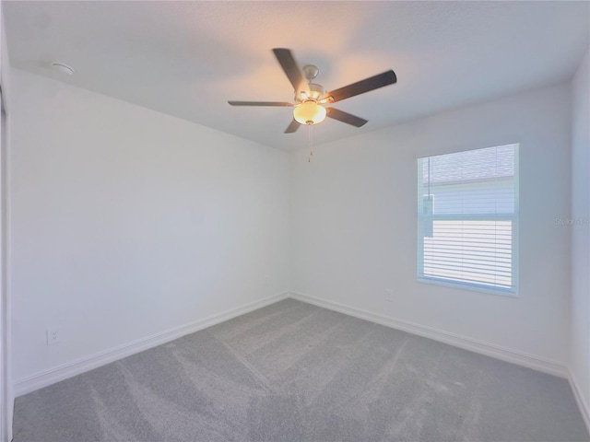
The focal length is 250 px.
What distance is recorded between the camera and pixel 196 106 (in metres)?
2.50

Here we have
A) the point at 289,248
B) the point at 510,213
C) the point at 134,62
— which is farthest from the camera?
the point at 289,248

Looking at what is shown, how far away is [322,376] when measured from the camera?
2.14 metres

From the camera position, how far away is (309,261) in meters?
3.96

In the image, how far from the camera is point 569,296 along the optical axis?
2096 mm

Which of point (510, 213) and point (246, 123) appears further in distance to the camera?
point (246, 123)

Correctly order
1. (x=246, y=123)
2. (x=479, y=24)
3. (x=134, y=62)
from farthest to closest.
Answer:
1. (x=246, y=123)
2. (x=134, y=62)
3. (x=479, y=24)

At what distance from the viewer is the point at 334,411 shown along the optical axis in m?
1.75

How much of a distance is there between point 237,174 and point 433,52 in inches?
98.3

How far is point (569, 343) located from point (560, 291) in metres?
0.43

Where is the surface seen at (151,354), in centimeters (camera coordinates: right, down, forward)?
(-139, 130, 244)

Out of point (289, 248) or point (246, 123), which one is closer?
point (246, 123)

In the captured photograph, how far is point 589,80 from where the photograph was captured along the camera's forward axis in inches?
64.8

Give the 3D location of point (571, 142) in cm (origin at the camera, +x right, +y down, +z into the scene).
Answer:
(227, -65, 207)

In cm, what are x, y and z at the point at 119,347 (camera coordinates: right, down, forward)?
(-166, 120, 238)

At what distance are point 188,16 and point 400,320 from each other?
133 inches

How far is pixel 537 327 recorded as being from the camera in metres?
2.23

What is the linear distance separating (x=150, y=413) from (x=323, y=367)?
1347 mm

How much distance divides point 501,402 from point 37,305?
3573mm

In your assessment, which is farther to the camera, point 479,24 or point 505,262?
point 505,262

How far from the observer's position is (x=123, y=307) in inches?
95.3

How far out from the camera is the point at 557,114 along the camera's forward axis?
2137 millimetres

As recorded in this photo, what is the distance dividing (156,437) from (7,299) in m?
1.20
